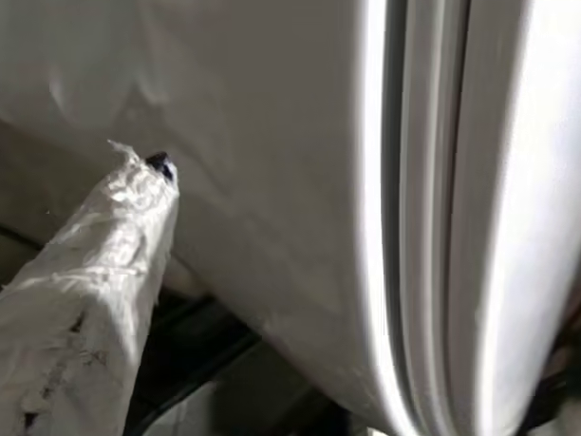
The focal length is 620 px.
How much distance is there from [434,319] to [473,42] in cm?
10.0

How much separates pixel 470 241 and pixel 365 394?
9.6 cm

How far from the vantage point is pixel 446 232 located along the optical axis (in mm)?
194

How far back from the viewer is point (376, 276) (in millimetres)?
209

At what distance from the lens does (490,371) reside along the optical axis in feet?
0.749

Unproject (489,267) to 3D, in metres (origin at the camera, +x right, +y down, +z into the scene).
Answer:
(0.064, 0.016, 0.192)

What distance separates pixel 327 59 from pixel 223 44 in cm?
3.9

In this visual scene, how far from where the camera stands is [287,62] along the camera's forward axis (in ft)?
0.584

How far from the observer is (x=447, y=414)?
250mm

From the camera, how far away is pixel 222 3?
0.599ft

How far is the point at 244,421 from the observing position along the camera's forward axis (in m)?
0.485

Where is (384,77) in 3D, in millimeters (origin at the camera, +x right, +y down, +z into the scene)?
(26, -39, 166)

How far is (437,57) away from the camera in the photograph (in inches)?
6.29

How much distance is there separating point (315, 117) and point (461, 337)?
0.095 meters

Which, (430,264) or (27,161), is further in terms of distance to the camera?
(27,161)

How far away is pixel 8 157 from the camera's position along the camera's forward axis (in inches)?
21.36

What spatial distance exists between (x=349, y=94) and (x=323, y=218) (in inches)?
1.96

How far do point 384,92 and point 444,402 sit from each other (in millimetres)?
138

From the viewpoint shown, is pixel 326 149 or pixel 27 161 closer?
pixel 326 149

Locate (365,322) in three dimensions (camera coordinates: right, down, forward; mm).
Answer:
(27, 38, 223)
